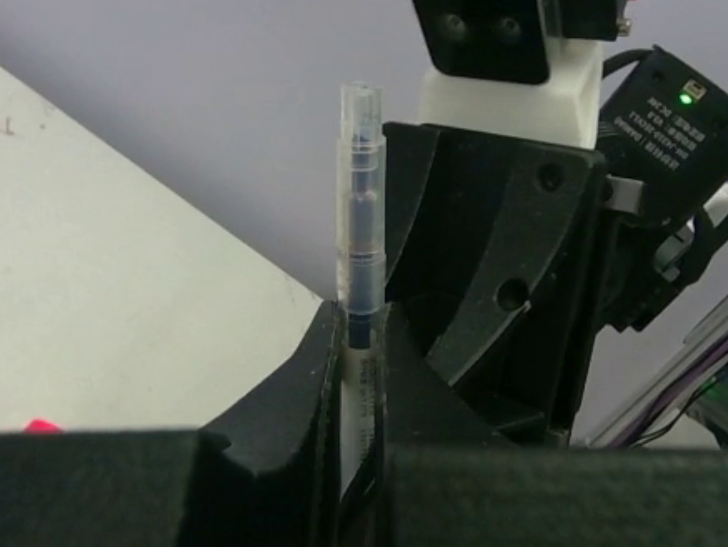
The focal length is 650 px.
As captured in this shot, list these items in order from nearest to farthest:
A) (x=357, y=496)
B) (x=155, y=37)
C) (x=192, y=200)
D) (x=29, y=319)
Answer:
(x=357, y=496) → (x=29, y=319) → (x=155, y=37) → (x=192, y=200)

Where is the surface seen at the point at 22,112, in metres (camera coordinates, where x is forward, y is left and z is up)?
(0.709, 0.370, 0.175)

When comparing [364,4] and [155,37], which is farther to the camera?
[155,37]

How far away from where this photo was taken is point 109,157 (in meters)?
0.738

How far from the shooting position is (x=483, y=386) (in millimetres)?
179

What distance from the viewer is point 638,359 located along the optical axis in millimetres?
752

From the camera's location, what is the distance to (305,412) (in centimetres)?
8.8

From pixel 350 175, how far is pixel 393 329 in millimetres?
30

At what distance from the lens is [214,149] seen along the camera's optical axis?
0.769 m

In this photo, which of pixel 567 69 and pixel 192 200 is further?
pixel 192 200

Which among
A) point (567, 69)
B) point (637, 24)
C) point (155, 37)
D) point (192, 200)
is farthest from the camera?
point (192, 200)

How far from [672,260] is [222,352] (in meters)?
0.415

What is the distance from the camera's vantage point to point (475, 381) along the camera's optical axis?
17.0 centimetres

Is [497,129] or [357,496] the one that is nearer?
[357,496]

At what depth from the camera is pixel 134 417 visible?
0.497 meters

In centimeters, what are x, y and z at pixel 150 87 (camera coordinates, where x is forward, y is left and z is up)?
(76.0, 24.9, 21.8)

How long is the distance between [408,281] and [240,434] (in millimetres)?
121

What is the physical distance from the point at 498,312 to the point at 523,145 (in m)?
0.047

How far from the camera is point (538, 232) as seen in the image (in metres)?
0.168

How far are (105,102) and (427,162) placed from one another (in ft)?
2.280

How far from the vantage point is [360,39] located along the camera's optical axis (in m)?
0.682

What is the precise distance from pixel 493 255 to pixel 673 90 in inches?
4.54

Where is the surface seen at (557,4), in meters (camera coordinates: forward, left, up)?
(0.178, -0.055, 0.076)
